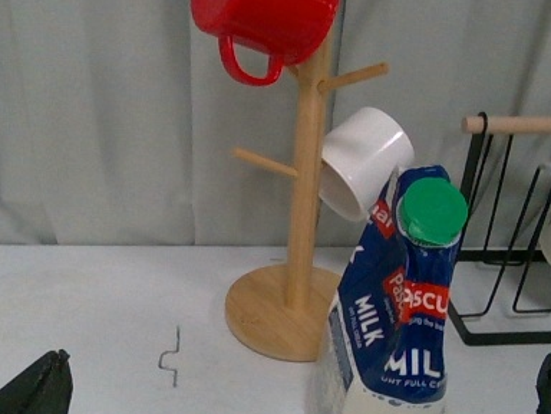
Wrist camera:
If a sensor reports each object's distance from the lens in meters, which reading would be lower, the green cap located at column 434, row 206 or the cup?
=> the green cap
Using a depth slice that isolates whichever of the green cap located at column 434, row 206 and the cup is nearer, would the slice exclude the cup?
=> yes
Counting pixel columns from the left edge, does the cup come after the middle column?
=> yes
